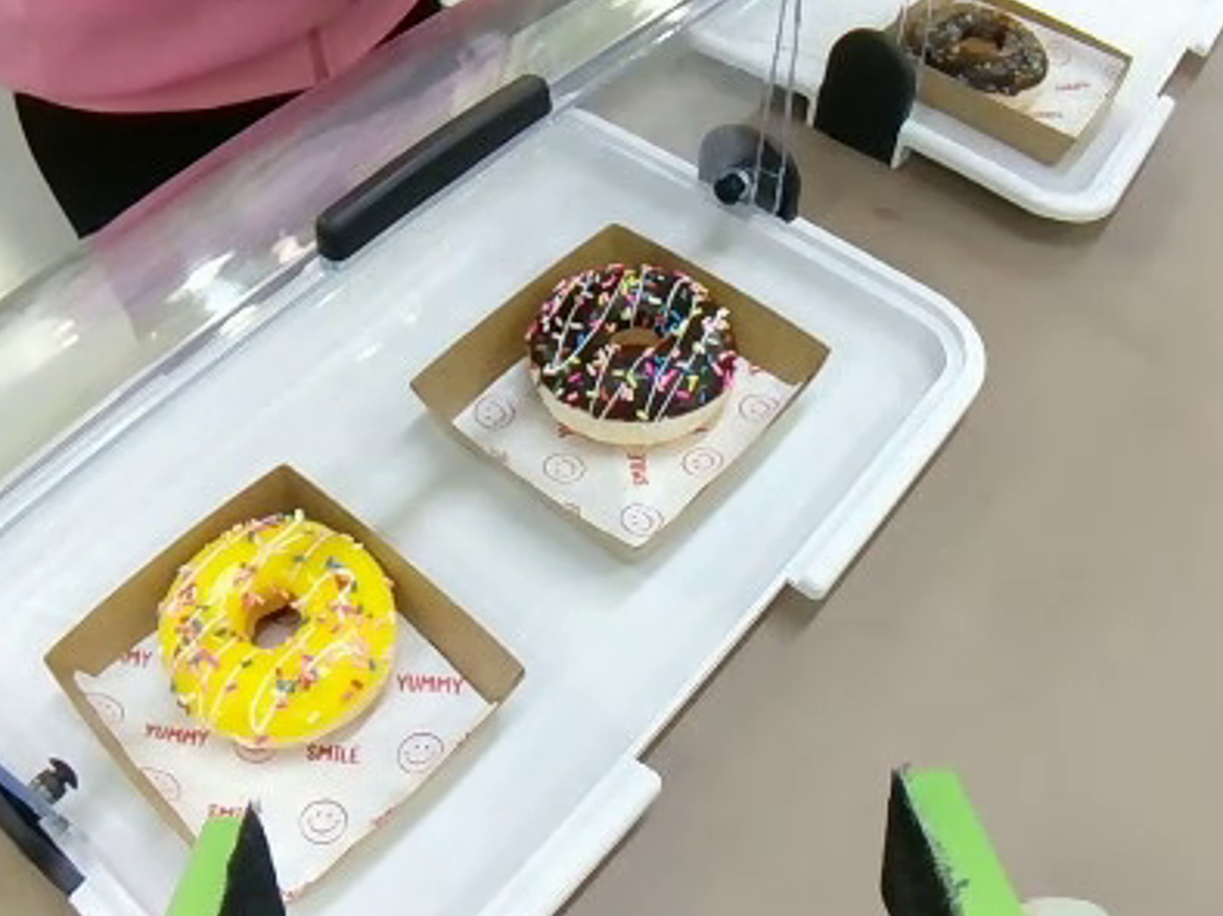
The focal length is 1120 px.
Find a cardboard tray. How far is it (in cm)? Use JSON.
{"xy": [774, 340], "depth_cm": 51.4}
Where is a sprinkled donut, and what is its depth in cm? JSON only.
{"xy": [628, 340], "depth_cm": 48.7}
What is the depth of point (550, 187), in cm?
59.9
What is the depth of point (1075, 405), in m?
0.52
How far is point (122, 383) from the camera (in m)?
0.30
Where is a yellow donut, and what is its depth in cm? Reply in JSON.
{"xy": [290, 690], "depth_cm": 40.1}
